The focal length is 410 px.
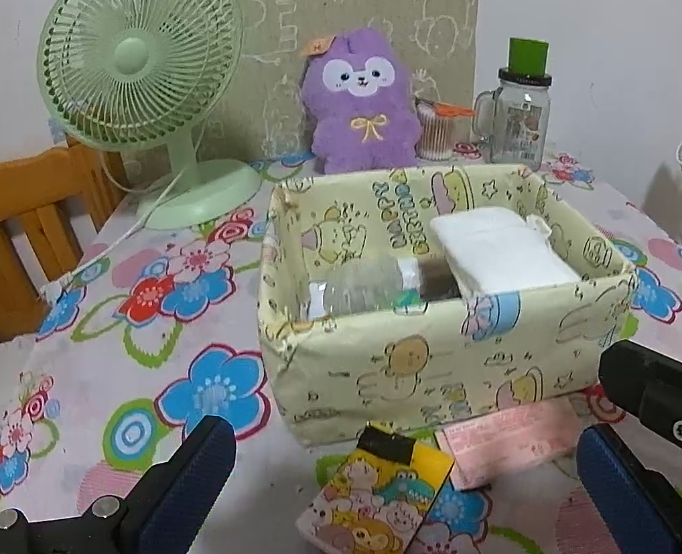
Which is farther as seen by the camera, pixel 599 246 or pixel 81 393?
pixel 81 393

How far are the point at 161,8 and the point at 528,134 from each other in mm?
455

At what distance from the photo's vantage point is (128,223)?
494mm

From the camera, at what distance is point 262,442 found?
233 millimetres

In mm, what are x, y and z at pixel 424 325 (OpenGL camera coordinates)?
(34, -20, -167)

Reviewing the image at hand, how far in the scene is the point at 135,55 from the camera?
0.997 ft

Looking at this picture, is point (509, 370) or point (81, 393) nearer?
point (509, 370)

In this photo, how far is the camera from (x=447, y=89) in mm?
575

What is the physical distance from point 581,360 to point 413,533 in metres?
0.14

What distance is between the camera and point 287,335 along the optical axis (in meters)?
0.16

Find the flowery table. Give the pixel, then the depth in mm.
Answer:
(64, 370), 292 mm

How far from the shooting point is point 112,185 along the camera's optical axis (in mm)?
563

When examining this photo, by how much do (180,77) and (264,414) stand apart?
1.022 feet

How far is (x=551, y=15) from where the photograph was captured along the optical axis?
0.50m

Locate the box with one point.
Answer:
[433, 364]

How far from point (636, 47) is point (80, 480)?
0.94 metres

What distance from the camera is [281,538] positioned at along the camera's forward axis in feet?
0.60

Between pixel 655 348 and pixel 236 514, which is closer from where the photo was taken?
pixel 236 514

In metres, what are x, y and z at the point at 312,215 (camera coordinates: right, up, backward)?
(-0.021, 0.045, -0.297)
